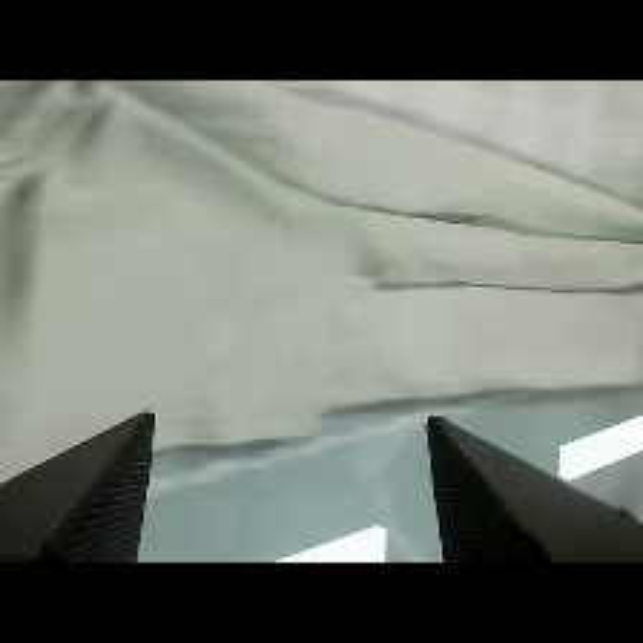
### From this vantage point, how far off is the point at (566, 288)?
The depth is 54.2 centimetres.

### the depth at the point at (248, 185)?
I'd say 34.8 centimetres.

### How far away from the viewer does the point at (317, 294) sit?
Around 38.6 centimetres.

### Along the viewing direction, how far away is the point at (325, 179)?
It's 38.0 centimetres away.

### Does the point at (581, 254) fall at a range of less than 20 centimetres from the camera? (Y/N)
N

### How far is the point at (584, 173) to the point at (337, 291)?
Best guess: 26.6 centimetres.

